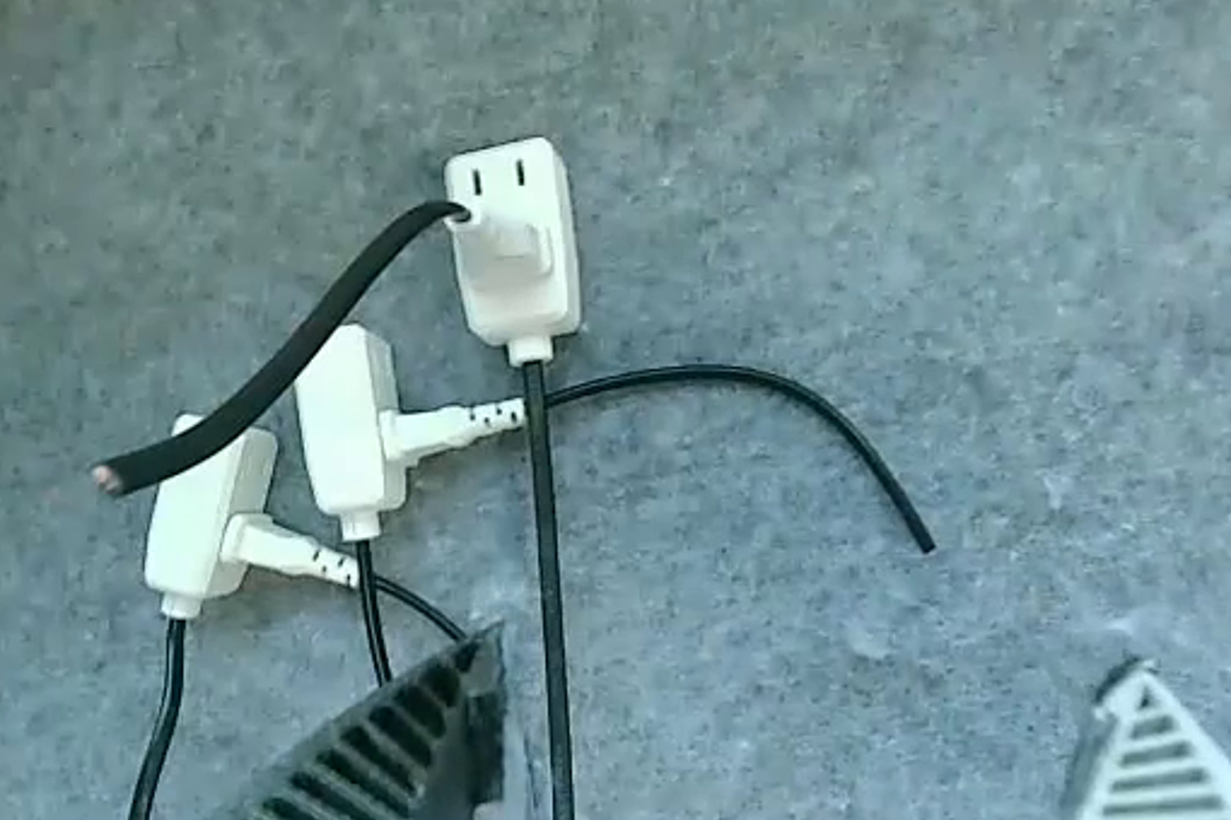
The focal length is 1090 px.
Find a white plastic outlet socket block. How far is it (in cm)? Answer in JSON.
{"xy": [517, 249], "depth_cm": 27.3}
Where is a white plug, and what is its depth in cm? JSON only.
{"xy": [360, 440], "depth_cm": 28.6}
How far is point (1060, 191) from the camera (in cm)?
27.1
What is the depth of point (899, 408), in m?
0.281
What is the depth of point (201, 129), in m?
0.325
